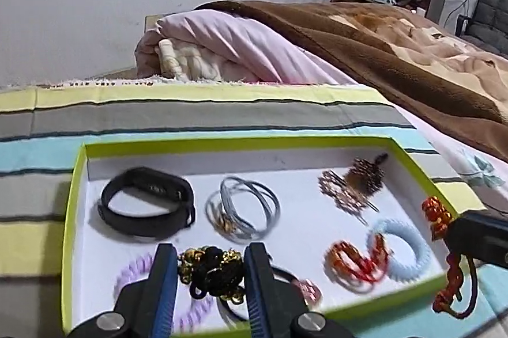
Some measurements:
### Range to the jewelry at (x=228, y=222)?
That's 24.1 cm.

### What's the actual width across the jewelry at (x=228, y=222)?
The jewelry at (x=228, y=222): about 4.6 cm.

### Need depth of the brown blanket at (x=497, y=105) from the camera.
That's 59.3 cm.

